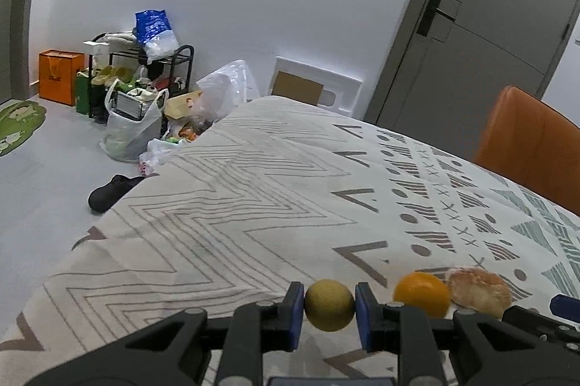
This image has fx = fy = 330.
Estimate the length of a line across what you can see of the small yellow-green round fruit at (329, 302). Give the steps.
True size ~ 2.3 cm
Edge pixels: (329, 279), (329, 332)
Apparent size = 332 - 279 = 53 px
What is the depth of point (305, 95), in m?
1.56
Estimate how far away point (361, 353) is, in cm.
17.5
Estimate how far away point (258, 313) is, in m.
0.09
